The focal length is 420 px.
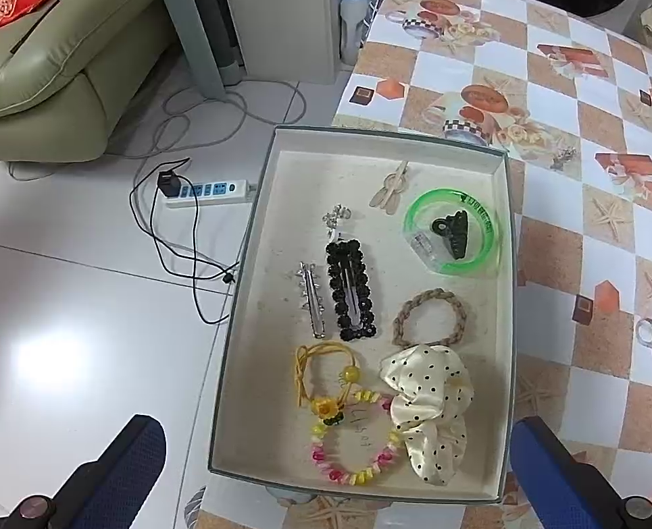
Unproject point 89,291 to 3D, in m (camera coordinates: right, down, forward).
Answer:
(-0.616, 0.058, 0.962)

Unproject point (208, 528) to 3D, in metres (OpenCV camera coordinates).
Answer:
(-0.092, 0.200, 0.264)

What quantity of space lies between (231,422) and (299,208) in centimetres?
18.6

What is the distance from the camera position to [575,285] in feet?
1.07

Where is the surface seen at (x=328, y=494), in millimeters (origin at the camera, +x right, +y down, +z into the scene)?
(1, 152, 246)

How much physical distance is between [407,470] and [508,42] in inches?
19.54

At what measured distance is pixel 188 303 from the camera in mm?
937

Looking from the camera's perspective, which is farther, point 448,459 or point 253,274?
point 253,274

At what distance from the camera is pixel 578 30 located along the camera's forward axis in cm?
45.0

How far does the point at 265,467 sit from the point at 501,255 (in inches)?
10.05

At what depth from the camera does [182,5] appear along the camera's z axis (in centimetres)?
81.3

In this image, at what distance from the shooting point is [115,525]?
7.2 centimetres

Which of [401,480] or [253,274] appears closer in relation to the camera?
[401,480]

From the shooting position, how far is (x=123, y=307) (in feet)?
3.09

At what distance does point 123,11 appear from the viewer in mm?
702

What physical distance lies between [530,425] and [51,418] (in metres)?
1.13

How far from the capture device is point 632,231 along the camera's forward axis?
342 mm

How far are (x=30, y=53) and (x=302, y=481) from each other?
906mm

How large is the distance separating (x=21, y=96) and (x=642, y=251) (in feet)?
3.56

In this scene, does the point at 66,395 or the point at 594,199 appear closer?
the point at 594,199

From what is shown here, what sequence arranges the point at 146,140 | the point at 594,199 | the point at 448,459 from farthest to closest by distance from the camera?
the point at 146,140
the point at 594,199
the point at 448,459

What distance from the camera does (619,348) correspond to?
0.991ft

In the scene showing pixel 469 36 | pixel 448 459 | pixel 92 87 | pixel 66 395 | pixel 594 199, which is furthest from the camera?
pixel 66 395
